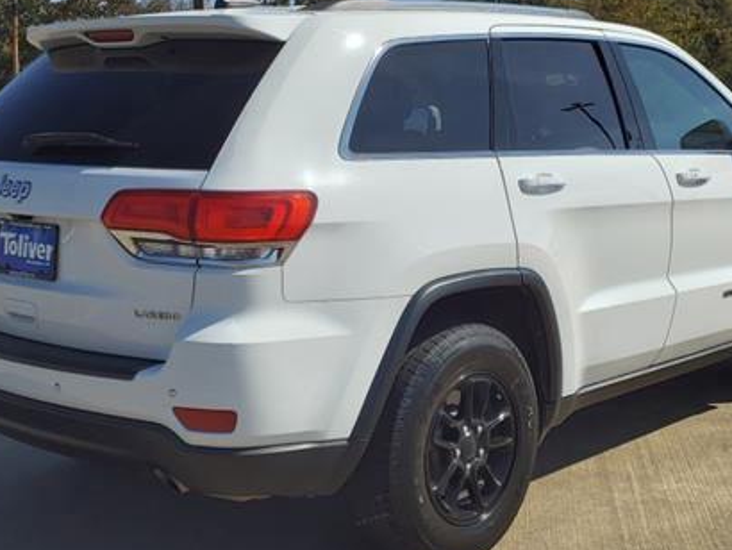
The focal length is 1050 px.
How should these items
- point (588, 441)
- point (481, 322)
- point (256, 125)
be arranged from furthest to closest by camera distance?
point (588, 441)
point (481, 322)
point (256, 125)

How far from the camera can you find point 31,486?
4.50 metres

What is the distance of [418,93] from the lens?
3.41 meters

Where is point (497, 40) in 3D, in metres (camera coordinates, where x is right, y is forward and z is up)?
(0.47, 3.75, 0.84)

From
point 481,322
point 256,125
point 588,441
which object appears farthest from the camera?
point 588,441

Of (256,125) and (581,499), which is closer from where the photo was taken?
(256,125)

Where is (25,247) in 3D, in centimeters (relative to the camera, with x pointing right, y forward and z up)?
(-107, 329, 9)

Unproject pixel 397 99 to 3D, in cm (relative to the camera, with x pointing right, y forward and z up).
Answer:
(10, 333, 56)

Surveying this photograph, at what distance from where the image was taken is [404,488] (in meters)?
3.23

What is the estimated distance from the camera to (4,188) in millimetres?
3332

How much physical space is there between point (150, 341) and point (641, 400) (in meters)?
3.24

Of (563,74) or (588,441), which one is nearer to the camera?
(563,74)

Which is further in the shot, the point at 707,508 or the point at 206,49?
the point at 707,508

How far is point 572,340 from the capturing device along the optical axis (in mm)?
3752

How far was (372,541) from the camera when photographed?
135 inches

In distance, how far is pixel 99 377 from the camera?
3028 mm

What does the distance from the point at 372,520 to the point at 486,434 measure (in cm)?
50

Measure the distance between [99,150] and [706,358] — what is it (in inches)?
109

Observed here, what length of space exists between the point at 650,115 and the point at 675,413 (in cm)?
168

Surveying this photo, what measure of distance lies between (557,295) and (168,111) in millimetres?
1476

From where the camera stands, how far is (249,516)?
4107 millimetres

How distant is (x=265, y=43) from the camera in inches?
123

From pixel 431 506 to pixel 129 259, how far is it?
122 centimetres
